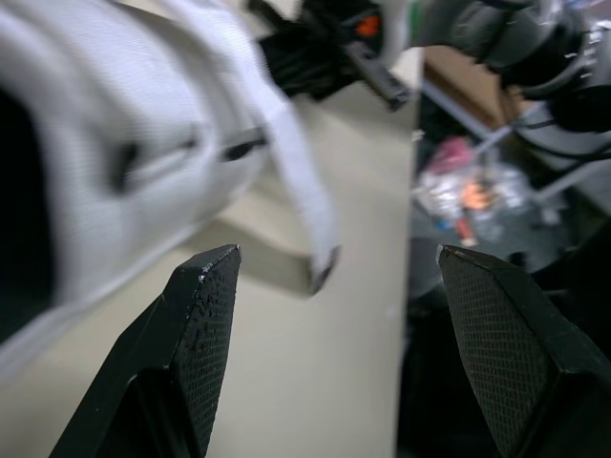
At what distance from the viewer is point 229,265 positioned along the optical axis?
9.6 cm

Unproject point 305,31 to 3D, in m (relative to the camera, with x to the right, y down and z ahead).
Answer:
(-0.001, -0.106, 0.201)

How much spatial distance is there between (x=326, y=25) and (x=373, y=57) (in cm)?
3.0

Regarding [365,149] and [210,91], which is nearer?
[210,91]

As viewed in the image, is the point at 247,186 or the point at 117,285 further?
the point at 247,186

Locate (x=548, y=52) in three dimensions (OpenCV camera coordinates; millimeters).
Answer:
(175, -129, 270)

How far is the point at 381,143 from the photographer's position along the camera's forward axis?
0.967 ft

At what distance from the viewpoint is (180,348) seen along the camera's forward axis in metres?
0.06

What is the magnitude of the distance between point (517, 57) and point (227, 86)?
9.37 inches

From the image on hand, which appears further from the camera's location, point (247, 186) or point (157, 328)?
point (247, 186)

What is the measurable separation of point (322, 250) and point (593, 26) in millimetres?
266

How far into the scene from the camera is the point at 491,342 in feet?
0.25

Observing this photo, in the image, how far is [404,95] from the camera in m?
0.20

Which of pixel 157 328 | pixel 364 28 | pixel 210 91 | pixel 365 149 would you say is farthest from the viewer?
pixel 365 149

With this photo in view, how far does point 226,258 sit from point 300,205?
9.6cm

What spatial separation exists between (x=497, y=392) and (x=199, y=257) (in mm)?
70

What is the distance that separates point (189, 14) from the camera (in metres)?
0.12

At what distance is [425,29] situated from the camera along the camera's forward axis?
0.798ft

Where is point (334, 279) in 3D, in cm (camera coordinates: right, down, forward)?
(1.4, 2.7, 20.4)

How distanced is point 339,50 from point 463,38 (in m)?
0.12

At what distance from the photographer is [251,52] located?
5.68 inches

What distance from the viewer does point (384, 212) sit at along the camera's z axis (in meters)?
0.26

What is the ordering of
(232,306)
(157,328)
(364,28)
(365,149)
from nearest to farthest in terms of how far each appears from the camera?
(157,328) → (232,306) → (364,28) → (365,149)
